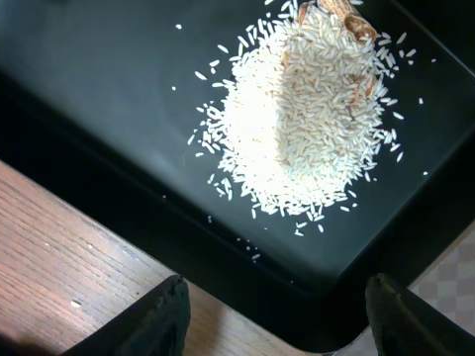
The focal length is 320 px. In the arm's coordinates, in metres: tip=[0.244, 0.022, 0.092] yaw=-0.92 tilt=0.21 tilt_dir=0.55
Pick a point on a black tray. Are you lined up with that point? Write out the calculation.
Black tray: pixel (71, 108)
Where the gripper would land: (270, 194)
Offset right in the image ≈ -0.113 m
Offset up in the image ≈ 0.050 m
Image right, in the arm's axes = (cos(yaw), sin(yaw)) = (cos(-0.92), sin(-0.92)) = (0.606, -0.796)
Image up, in the arm's axes = (-sin(yaw), cos(yaw)) = (0.796, 0.606)
Move = offset right * image right + offset up * image up = -0.113 * (0.606, -0.796) + 0.050 * (0.796, 0.606) = (-0.029, 0.120) m
Target = tip + move = (0.244, 0.022) + (-0.029, 0.120) = (0.215, 0.142) m
Distance to move = sqrt((-0.029)^2 + 0.120^2) = 0.123 m
Lined up (within 0.02 m)? 0.123 >= 0.02, so no
